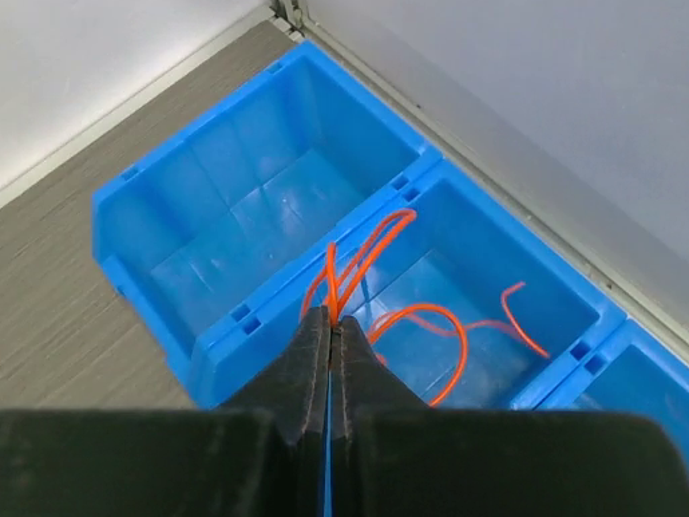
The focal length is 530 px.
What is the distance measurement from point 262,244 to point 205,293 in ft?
0.217

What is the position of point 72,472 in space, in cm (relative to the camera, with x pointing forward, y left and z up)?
(3.2, 1.7, -1.3)

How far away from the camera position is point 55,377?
44.0 centimetres

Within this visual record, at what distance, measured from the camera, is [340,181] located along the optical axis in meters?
0.487

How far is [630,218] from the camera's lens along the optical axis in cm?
42.0

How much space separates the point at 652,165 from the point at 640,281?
5.29 inches

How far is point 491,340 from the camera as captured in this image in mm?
416

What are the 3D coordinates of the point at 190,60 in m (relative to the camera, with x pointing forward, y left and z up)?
(0.576, 0.170, 0.217)

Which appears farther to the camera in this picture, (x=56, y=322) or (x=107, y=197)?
(x=56, y=322)

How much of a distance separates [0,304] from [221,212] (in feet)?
0.722

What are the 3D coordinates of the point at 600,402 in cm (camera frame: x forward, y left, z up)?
(37.9, -18.6, -10.5)

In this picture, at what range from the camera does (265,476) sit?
0.130ft

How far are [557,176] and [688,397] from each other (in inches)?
8.84

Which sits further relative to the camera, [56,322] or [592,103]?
[56,322]

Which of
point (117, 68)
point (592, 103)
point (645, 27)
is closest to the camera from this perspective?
point (645, 27)

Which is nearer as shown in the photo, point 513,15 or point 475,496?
point 475,496

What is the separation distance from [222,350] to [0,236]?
326 mm

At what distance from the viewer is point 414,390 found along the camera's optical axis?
40.6 centimetres

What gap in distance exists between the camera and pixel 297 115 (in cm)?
45.4

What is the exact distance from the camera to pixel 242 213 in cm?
47.9

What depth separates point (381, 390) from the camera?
9.0cm

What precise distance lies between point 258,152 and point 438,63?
185mm

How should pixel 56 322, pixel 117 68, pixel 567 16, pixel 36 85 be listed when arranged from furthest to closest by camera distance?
1. pixel 117 68
2. pixel 36 85
3. pixel 56 322
4. pixel 567 16
